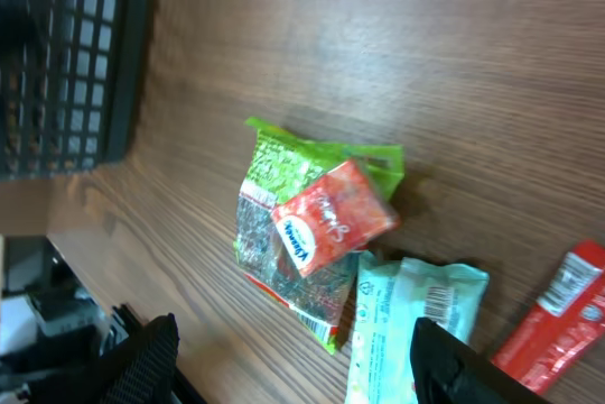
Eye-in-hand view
1. Tell me whether the red wrapper at x=599, y=287 sits left of the fingers.
no
2. Sideways, where's the orange-red snack packet at x=337, y=214 compared to the fingertips? Use metres.
Centering the tool tip on the orange-red snack packet at x=337, y=214 calls for a sideways translation of 0.028 meters right.
3. Would a 0.11 meters advance of the TCP along its approach vector fall short of the orange-red snack packet at x=337, y=214?
yes
